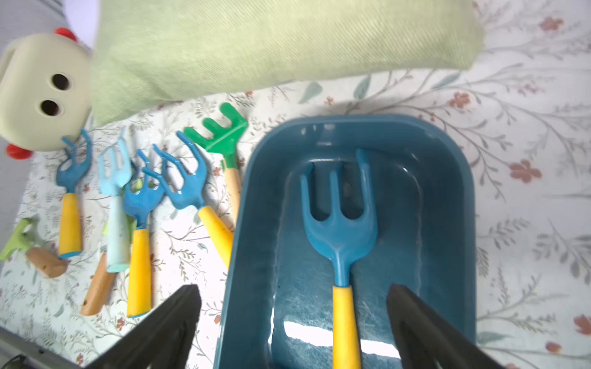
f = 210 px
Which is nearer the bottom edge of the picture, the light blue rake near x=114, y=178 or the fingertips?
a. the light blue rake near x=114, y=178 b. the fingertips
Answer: b.
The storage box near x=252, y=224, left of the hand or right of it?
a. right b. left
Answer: b.
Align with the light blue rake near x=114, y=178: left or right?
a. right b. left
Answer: b.
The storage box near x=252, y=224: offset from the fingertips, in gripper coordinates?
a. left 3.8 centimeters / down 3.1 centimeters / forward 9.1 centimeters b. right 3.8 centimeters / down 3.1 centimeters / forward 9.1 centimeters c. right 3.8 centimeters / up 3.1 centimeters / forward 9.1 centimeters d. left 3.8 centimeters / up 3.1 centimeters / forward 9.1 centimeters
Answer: a.
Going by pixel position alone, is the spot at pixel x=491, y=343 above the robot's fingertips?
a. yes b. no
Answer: b.
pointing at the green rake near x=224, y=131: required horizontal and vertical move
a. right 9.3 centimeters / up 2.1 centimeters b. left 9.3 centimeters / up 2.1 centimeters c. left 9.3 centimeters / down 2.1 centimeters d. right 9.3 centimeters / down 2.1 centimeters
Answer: b.
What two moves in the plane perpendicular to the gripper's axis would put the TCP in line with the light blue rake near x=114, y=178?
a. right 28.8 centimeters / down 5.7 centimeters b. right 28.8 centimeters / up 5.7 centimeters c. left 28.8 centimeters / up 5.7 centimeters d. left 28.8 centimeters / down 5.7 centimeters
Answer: d.
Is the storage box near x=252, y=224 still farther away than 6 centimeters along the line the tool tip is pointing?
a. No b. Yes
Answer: b.
